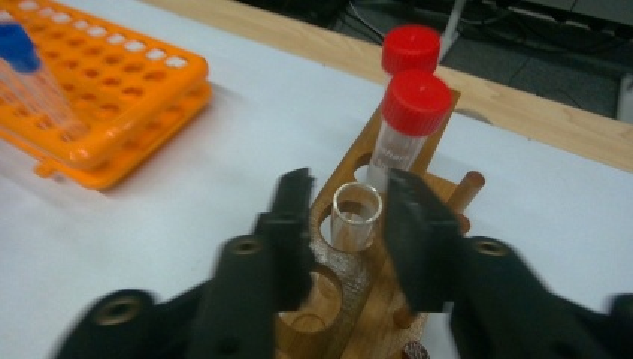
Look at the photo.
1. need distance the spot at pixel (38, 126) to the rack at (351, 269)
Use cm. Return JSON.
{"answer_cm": 22.1}
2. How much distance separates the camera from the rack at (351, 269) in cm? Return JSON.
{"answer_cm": 11.4}
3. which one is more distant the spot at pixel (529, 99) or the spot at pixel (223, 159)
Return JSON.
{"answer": "spot at pixel (529, 99)"}
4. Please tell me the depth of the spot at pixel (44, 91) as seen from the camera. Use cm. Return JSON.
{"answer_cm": 17.4}
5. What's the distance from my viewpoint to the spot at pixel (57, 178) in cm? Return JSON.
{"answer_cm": 23.9}
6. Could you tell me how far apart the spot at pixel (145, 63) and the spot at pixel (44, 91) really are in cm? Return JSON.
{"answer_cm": 8.7}
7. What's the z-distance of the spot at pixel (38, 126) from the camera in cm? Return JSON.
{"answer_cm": 20.6}
